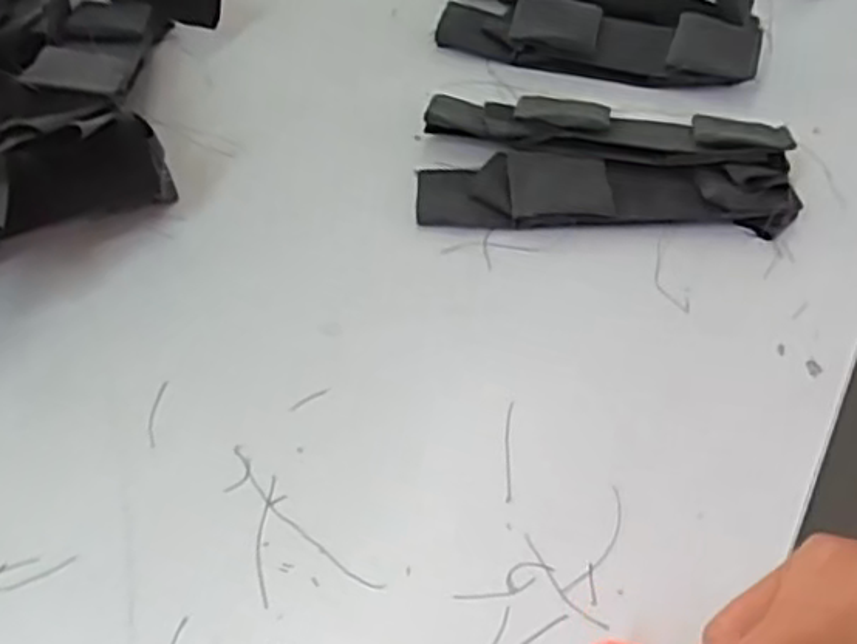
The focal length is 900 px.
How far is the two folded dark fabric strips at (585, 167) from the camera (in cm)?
48.0
